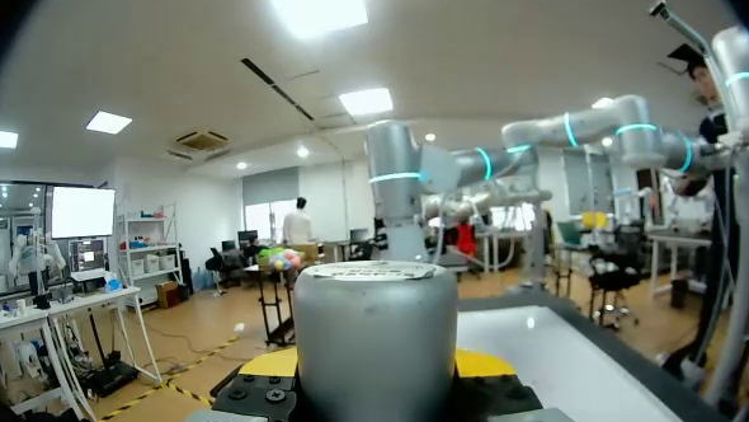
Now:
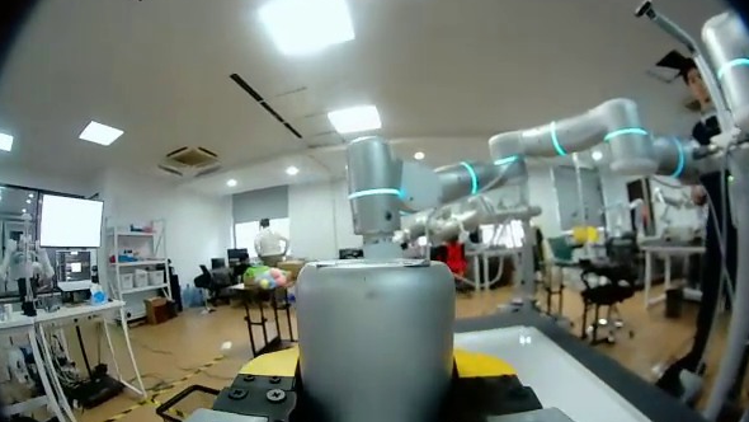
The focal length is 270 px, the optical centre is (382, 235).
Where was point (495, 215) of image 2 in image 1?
[508, 198]
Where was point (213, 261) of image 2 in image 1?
[224, 243]
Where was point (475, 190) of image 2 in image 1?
[489, 175]
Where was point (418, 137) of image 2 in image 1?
[431, 119]
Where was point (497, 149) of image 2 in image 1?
[510, 137]
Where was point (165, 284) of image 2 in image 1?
[176, 268]
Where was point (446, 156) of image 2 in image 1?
[457, 140]
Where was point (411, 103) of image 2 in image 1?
[423, 86]
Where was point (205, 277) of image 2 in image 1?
[216, 260]
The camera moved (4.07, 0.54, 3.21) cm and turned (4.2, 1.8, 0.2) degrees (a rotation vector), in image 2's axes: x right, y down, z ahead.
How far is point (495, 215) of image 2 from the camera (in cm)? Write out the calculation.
Same point in image 1: (508, 198)
Lens distortion: too large to triangulate
Estimated depth: about 171.4 cm
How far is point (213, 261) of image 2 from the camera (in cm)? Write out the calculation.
Same point in image 1: (224, 243)
Lens distortion: too large to triangulate
Estimated depth: about 473.0 cm
